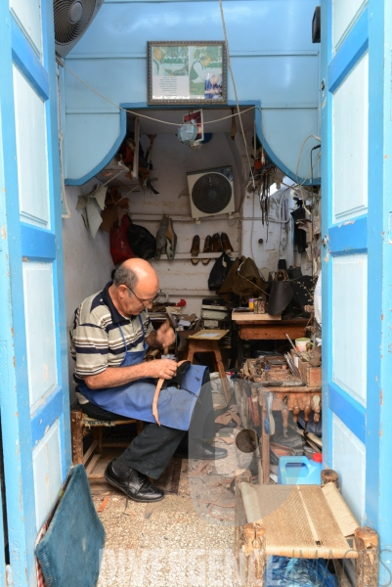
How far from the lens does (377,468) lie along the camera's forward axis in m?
1.55

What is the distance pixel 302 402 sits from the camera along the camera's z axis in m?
2.98

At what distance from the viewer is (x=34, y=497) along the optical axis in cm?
174

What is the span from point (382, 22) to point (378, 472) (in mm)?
1510

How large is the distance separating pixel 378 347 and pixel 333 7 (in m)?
1.62

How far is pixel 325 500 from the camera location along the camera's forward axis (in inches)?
78.2

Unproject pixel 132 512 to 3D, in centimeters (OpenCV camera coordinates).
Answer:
(-41, 142, 287)

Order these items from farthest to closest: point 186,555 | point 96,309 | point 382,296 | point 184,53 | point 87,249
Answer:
point 87,249 > point 184,53 > point 96,309 > point 186,555 > point 382,296

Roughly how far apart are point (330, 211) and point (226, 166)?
15.6 feet

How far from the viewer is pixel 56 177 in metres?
2.21

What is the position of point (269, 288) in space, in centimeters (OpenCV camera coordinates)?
(94, -7, 565)

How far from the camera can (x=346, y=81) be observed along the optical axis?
188cm

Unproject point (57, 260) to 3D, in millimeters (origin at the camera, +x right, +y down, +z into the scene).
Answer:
(-702, -166, 2225)

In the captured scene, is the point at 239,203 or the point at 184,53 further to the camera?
the point at 239,203

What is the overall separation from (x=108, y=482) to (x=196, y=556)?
953 millimetres

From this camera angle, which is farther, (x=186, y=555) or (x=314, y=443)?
(x=314, y=443)

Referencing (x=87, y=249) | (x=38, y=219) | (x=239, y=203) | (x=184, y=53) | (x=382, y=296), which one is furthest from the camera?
(x=239, y=203)

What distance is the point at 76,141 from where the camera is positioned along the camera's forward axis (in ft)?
11.6

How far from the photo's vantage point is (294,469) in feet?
8.34

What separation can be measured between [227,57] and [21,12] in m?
2.01

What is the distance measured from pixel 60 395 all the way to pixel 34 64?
1.52 m

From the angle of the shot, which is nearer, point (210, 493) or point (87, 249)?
point (210, 493)

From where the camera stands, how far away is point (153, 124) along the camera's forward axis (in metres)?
5.57
